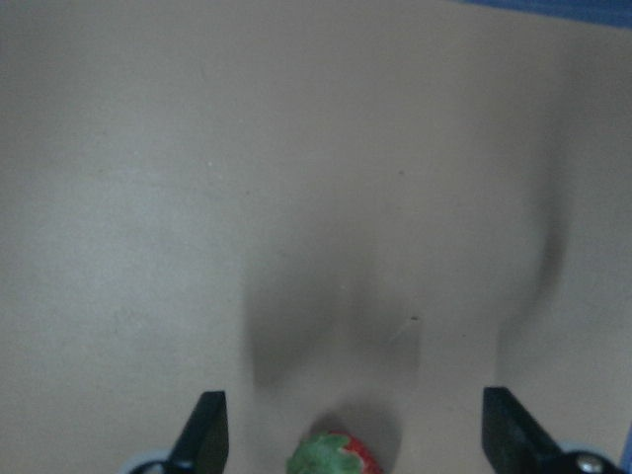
Query: If I'm looking through this camera, how far away is point (x=402, y=100)?
(A) 0.138 m
(B) 0.076 m
(C) 0.042 m
(D) 0.023 m
Result: (A) 0.138 m
Query: Find the distance between point (x=600, y=85) and point (x=402, y=100).
(A) 0.115 m
(B) 0.060 m
(C) 0.221 m
Result: (B) 0.060 m
Query: What's the distance to point (x=40, y=349) from the camera position?
(A) 0.153 m
(B) 0.082 m
Result: (A) 0.153 m
Query: Find the depth of point (x=600, y=85).
(A) 0.590 m
(B) 0.285 m
(C) 1.221 m
(D) 0.138 m
Result: (D) 0.138 m
Query: What's the depth to point (x=108, y=317)?
(A) 0.527 m
(B) 0.282 m
(C) 0.081 m
(D) 0.151 m
Result: (D) 0.151 m
Query: the depth at point (x=618, y=55)?
(A) 0.136 m
(B) 0.263 m
Result: (A) 0.136 m
Query: How far is point (x=116, y=298) from where the picture was taken?
(A) 0.079 m
(B) 0.149 m
Result: (B) 0.149 m
Query: What is the depth value of point (x=124, y=386)?
(A) 0.058 m
(B) 0.156 m
(C) 0.095 m
(D) 0.035 m
Result: (B) 0.156 m
